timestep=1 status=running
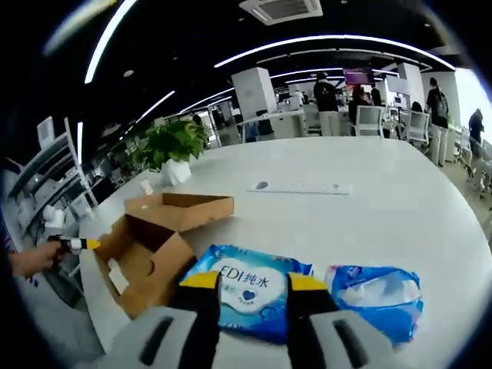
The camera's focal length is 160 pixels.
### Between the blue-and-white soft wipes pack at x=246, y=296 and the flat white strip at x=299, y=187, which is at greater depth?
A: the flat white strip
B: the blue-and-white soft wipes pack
A

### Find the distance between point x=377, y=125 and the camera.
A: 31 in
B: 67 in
B

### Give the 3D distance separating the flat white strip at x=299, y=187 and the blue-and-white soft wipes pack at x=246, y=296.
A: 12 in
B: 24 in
A

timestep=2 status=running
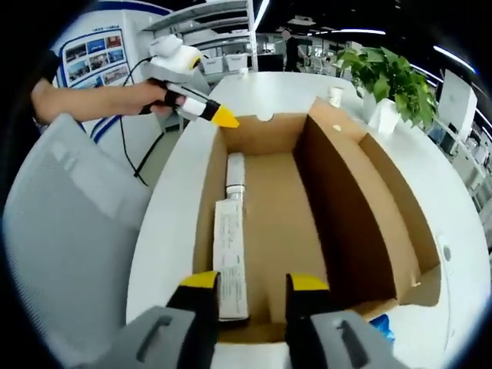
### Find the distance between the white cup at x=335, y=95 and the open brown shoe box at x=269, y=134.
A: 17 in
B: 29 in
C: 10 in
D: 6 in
A

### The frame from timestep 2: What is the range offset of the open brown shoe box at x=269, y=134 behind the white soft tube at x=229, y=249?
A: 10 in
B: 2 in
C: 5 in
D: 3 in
C

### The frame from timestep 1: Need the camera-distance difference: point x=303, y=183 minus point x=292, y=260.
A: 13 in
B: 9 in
B

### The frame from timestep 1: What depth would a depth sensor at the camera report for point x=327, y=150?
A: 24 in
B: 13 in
A

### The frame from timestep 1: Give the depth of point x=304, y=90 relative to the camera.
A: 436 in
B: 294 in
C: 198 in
C

